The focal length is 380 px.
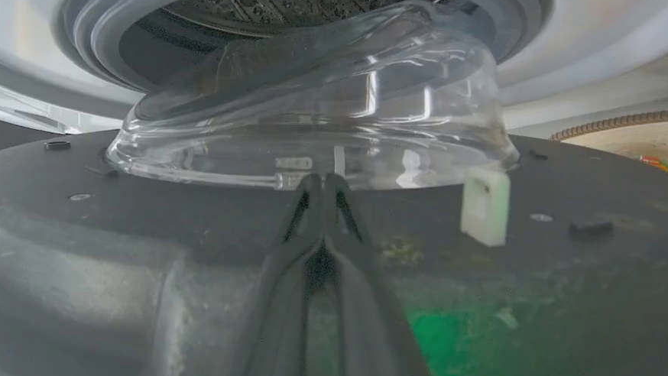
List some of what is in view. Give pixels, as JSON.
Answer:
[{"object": "glass bowl", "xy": [316, 113]}]

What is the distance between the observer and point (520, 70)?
0.329 metres

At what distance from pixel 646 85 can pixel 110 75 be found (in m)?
0.458

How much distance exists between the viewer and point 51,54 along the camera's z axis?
0.764 feet

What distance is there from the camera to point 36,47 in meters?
0.219

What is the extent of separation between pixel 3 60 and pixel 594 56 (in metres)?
0.429

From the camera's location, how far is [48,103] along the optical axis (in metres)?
0.313

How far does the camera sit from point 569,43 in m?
0.261

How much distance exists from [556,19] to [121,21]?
246mm

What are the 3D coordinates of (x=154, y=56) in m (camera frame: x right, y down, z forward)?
(-0.149, -0.109, 0.300)

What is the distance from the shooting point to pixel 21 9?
0.554ft

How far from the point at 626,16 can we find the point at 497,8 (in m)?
0.088

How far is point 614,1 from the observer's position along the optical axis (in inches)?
7.74

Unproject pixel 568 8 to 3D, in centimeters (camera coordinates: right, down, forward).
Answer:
(13.0, -10.0, 20.6)

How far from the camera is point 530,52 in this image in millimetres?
283
